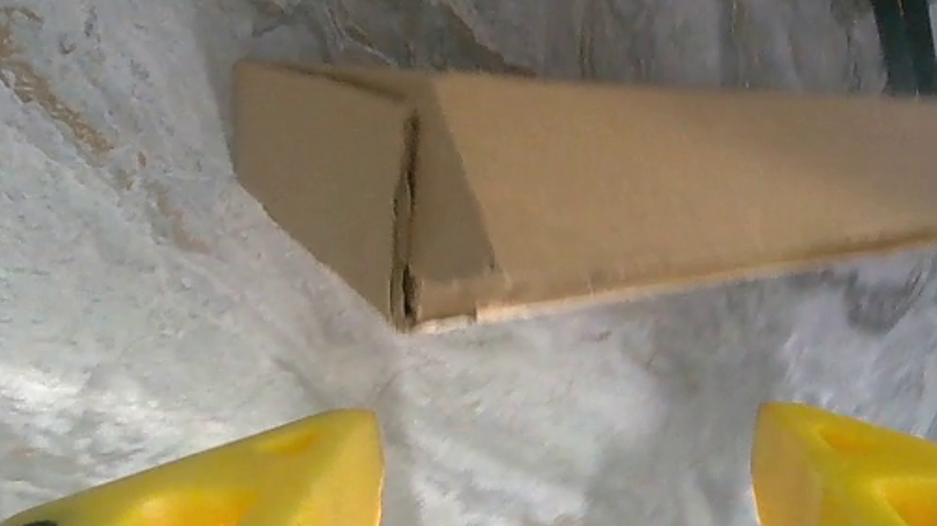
Query: Is the gripper going to be short of the box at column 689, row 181 even after moving 5 cm in the direction it points?
Options: Yes | No
Result: Yes
Query: Determine if the box is positioned left of the end effector.
Options: Yes | No
Result: No
